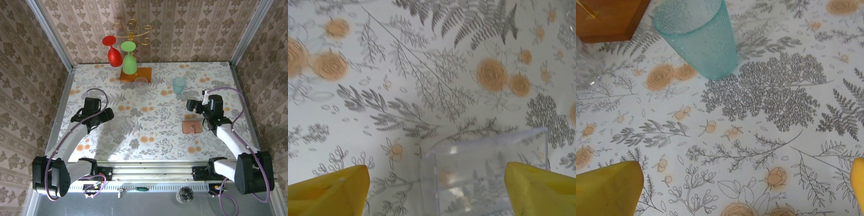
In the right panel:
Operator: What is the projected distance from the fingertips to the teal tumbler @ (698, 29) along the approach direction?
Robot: approx. 13.1 cm
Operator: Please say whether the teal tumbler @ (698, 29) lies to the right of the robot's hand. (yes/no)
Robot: no
